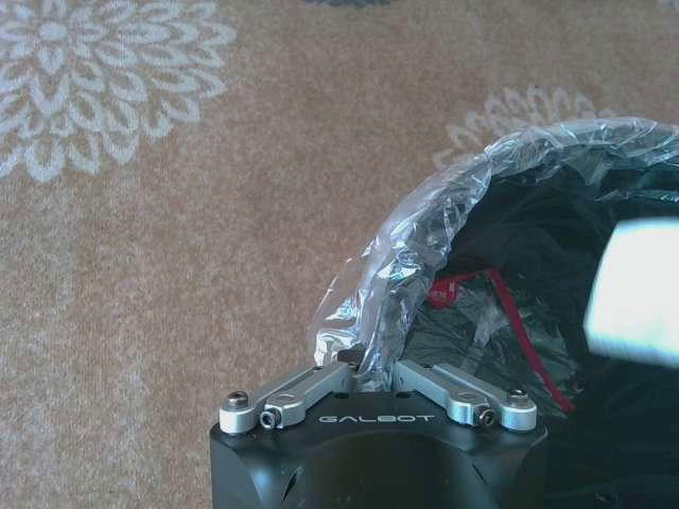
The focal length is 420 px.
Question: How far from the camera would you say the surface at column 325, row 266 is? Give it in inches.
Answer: 19.5 in.

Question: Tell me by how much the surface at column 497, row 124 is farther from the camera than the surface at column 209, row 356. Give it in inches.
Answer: 7.3 in.

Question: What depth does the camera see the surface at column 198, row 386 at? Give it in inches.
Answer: 16.8 in.

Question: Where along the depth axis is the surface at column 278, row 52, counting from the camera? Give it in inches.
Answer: 23.4 in.

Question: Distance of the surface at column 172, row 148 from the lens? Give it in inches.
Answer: 20.1 in.

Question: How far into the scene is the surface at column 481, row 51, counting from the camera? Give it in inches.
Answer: 26.4 in.

